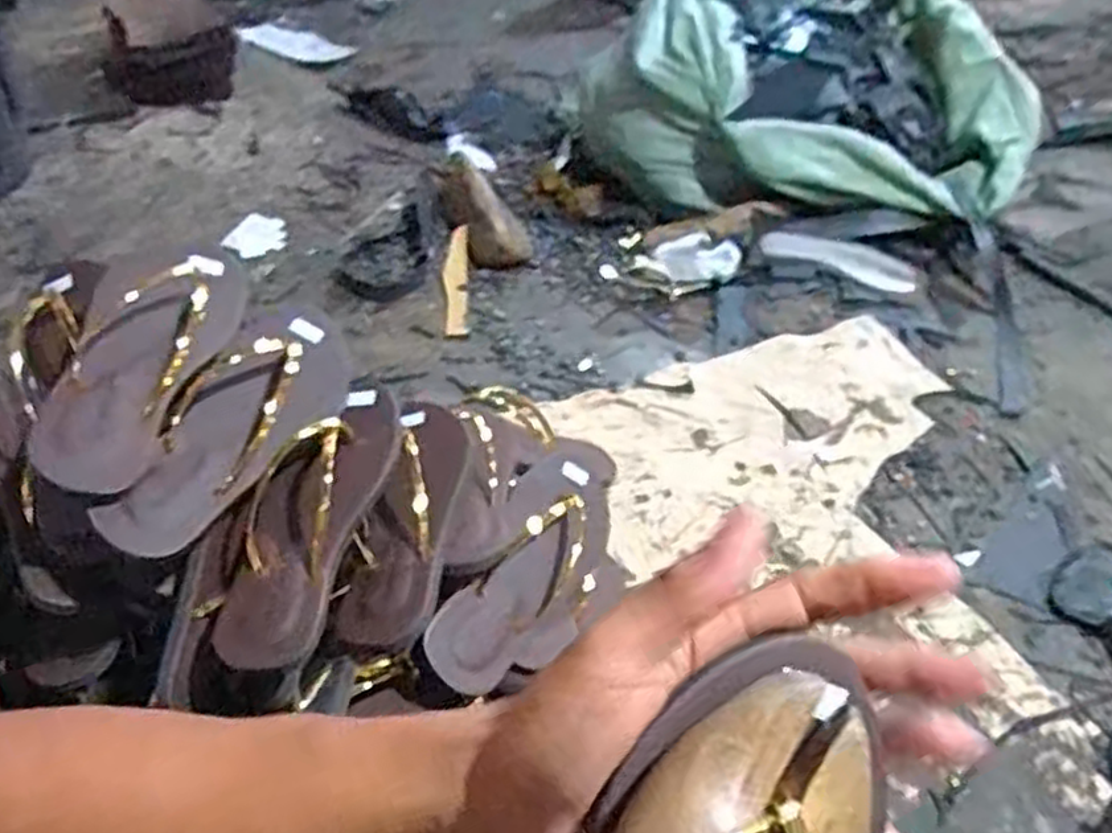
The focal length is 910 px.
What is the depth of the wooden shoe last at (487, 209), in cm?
133.3
